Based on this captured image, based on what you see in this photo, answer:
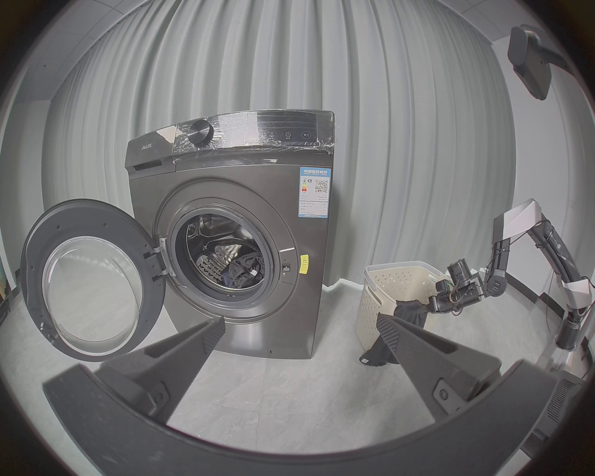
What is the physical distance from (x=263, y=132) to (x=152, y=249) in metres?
0.436

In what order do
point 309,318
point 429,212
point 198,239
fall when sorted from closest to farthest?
point 309,318 → point 198,239 → point 429,212

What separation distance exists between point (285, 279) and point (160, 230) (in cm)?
40.5

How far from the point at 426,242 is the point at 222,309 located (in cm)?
134.4

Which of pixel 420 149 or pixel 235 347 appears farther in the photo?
pixel 420 149

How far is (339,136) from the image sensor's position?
2.469 ft

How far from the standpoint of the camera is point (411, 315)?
0.408 metres

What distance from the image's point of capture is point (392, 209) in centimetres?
91.5

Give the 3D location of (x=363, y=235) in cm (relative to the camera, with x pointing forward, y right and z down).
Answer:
(97.6, 42.0, -1.6)

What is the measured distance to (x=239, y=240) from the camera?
714mm

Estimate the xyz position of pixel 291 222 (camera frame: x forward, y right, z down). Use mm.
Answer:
(371, -14, -35)

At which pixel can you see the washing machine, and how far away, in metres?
(249,204), 0.366 metres

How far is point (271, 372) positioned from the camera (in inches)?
20.60

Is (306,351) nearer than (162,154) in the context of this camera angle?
No

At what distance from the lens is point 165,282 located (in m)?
0.428

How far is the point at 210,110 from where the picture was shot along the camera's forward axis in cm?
69.9

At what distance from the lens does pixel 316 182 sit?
0.337 m

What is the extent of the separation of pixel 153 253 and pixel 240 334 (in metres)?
0.400
